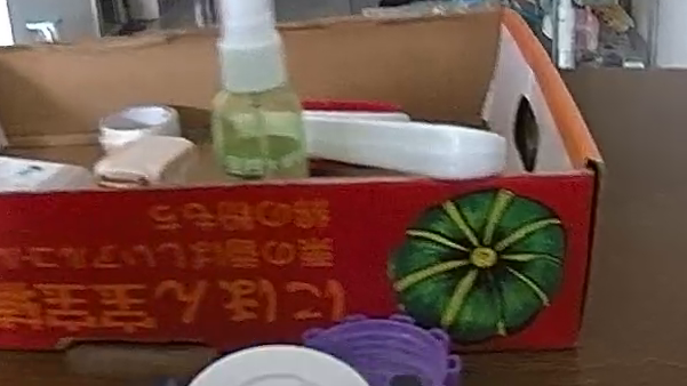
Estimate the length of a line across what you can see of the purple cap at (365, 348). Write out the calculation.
Physical span ≈ 5.3 cm
Edge pixels: (305, 334), (459, 370)
Span in pixels = √((459 - 305)² + (370 - 334)²) = 158 px
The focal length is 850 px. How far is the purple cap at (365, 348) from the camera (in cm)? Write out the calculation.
Depth = focal length × physical span / span in pixels = 850 × 5.3 / 158 = 28.5 cm
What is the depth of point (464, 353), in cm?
29.8
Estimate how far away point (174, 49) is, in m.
0.501
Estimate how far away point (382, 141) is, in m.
0.295
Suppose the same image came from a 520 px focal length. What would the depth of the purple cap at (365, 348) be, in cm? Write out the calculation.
Depth = focal length × physical span / span in pixels = 520 × 5.3 / 158 = 17.4 cm
